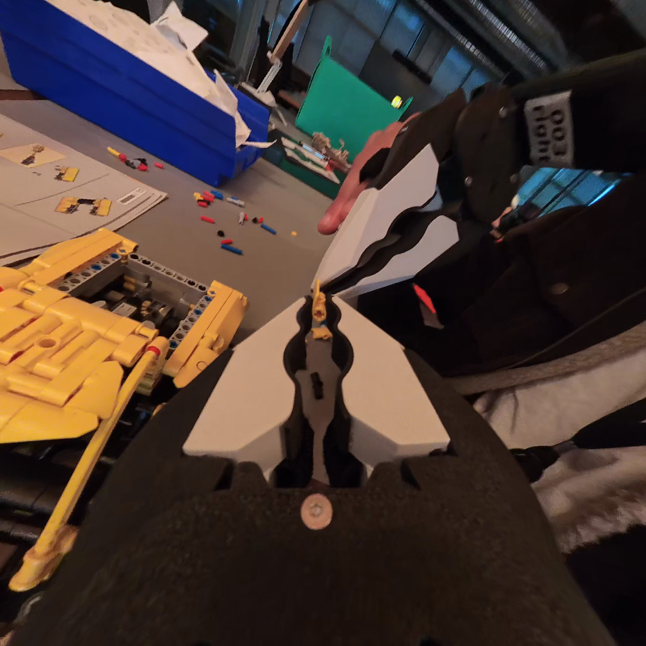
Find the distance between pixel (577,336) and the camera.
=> The camera is 26.3cm from pixel (577,336).
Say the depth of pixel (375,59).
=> About 492.0cm from the camera.
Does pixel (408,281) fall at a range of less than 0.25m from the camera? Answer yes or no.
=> no
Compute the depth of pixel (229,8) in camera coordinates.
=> Looks like 457.3cm.
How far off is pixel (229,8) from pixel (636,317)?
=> Best guess: 709.7cm.
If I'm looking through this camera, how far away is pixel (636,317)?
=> Estimated at 23.8cm.
